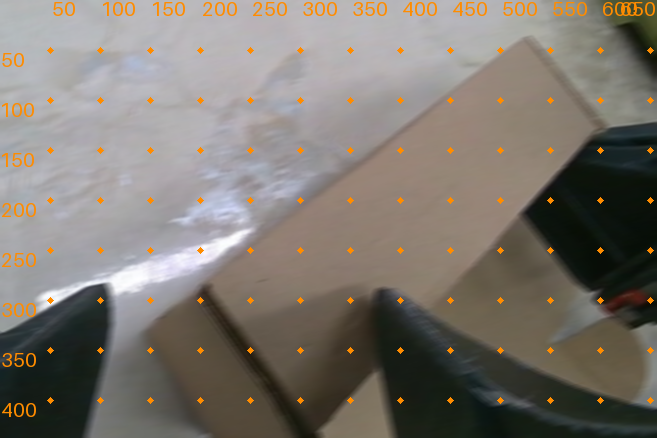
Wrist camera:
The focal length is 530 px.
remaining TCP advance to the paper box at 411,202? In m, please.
0.034 meters or so.
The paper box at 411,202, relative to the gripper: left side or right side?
Should be right.
